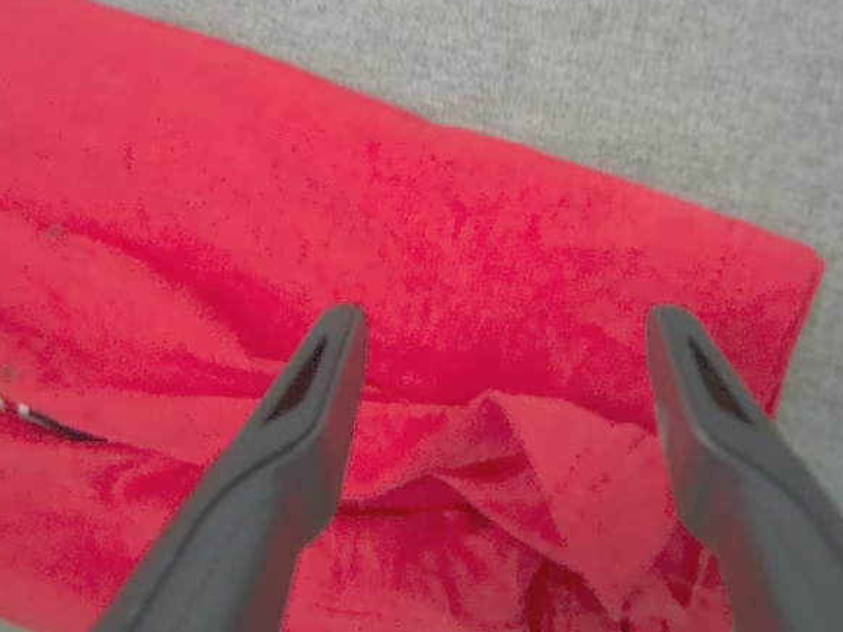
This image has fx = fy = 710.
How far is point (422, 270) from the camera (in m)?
0.156
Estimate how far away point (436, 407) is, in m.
0.150
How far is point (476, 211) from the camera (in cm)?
15.6
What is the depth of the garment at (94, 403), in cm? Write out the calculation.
Real size: about 14.6 cm
Endpoints: (19, 623), (220, 42)
Size in pixels = sqrt((220 - 19)^2 + (623 - 42)^2) = 615 px
Depth = focal length * real size / size in pixels = 710 * 14.6 / 615 = 16.9 cm
